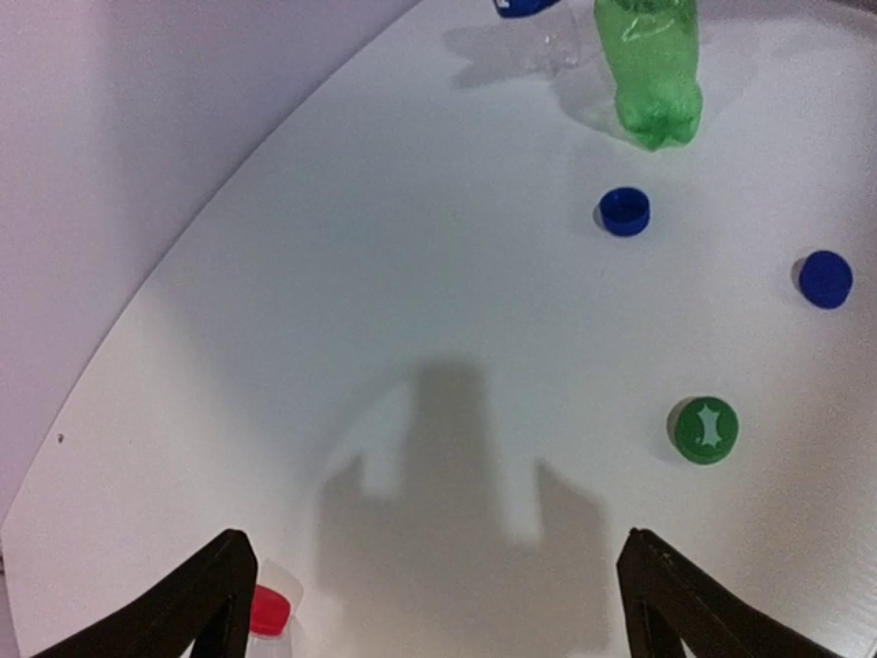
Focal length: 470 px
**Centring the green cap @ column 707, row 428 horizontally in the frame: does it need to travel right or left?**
left

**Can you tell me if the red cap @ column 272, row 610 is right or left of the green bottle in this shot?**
left

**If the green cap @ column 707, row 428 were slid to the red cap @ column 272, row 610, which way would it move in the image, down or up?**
down

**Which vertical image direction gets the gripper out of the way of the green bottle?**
down

